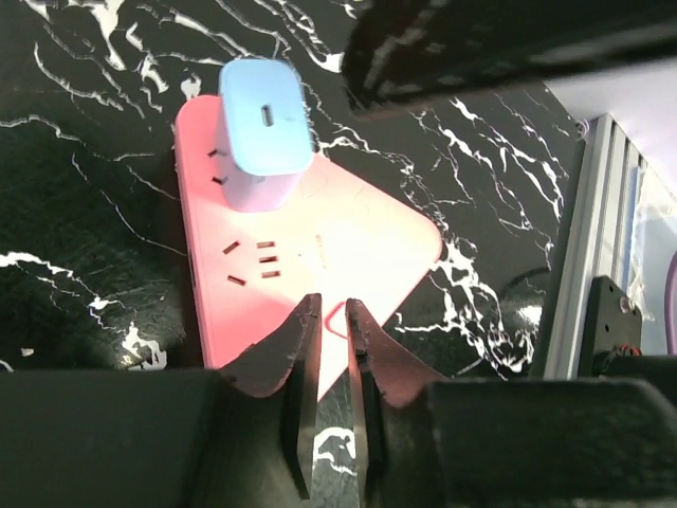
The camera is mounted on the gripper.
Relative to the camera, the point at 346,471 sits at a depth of 207mm.
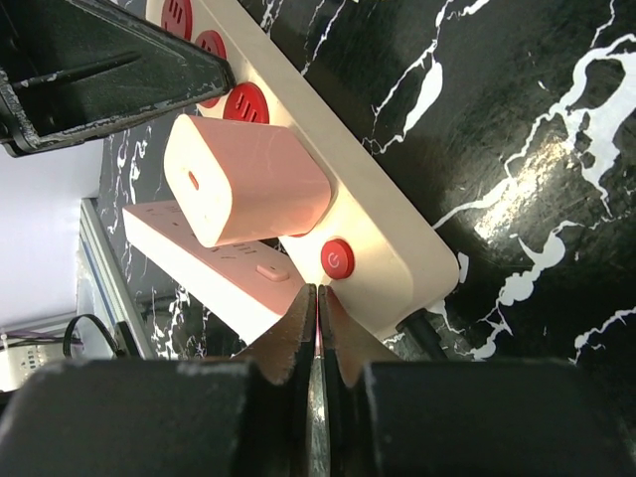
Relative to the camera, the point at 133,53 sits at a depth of 158mm.
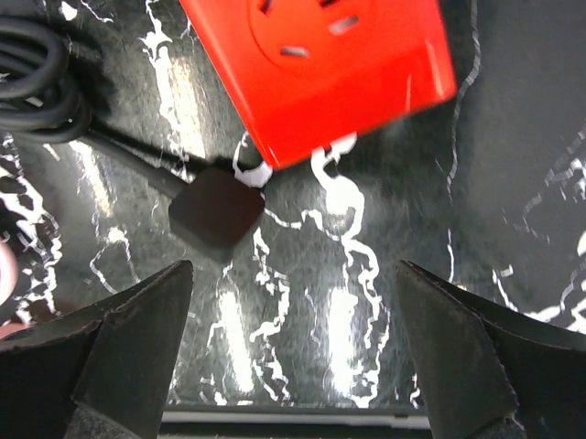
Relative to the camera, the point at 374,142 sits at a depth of 164mm.
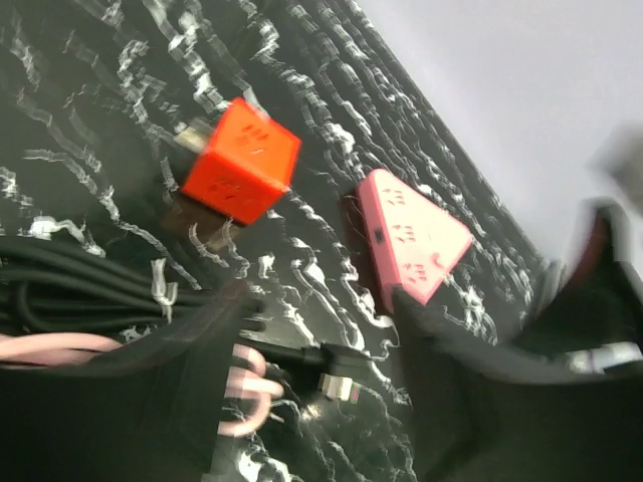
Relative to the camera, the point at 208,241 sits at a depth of 294mm.
